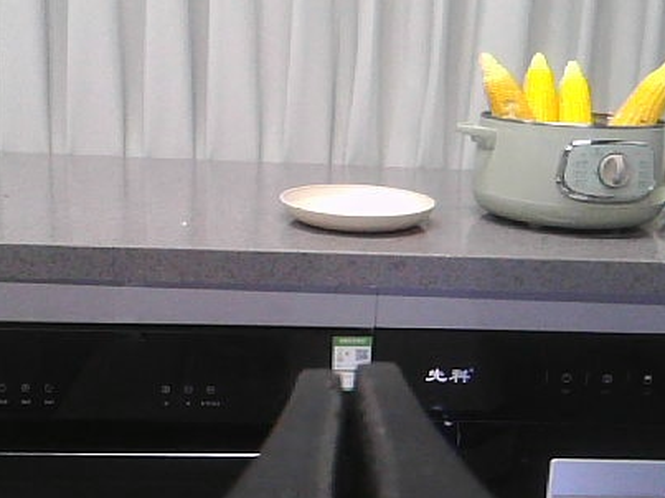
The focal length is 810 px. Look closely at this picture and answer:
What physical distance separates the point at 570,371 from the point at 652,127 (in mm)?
307

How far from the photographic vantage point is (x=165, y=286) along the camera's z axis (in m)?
0.87

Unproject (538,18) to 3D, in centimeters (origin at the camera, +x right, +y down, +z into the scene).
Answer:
(36.3, -40.5, 142.4)

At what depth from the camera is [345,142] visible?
4.807 feet

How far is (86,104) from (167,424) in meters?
0.73

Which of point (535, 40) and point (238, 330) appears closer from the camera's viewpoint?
point (238, 330)

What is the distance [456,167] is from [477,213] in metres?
0.41

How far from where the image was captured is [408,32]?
4.659 feet

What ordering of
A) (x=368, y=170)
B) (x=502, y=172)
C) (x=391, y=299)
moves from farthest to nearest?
1. (x=368, y=170)
2. (x=502, y=172)
3. (x=391, y=299)

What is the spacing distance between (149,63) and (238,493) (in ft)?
4.62

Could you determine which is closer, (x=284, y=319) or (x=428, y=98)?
(x=284, y=319)

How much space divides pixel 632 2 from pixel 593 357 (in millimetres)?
782

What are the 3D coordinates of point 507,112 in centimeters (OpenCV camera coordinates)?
(22.1, -17.2, 102.3)

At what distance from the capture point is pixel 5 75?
1.43m

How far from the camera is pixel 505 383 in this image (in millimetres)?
920

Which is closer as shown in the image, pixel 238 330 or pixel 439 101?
pixel 238 330

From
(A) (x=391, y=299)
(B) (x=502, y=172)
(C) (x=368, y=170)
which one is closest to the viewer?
(A) (x=391, y=299)

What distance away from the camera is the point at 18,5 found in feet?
4.58

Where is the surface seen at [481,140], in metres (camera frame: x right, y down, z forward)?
(0.186, -0.136, 1.019)

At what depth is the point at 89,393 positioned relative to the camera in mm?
900

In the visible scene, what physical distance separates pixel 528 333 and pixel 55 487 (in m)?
0.54

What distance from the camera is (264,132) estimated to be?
1.47 m

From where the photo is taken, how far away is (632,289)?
887mm
